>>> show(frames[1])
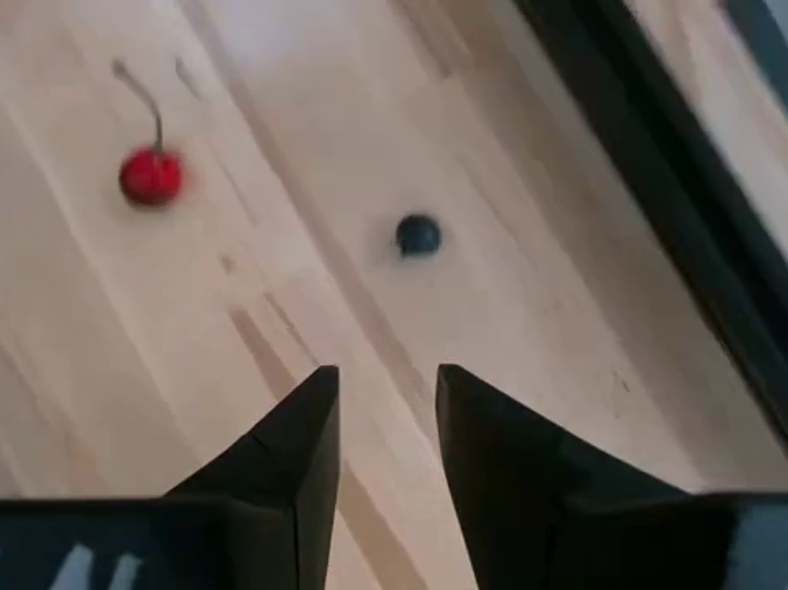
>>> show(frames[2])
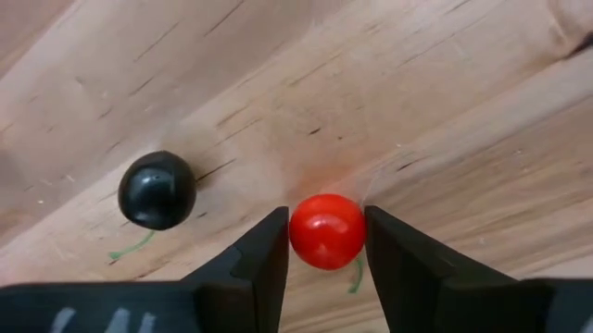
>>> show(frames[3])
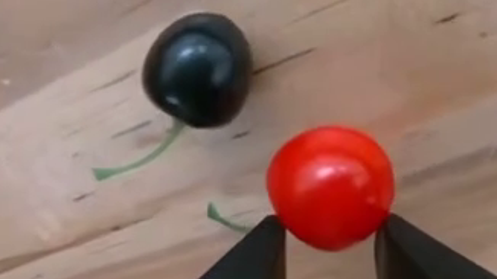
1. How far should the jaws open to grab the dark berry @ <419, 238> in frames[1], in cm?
roughly 1.5 centimeters
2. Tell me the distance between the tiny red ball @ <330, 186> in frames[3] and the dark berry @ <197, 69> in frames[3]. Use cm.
About 3.7 centimeters apart.
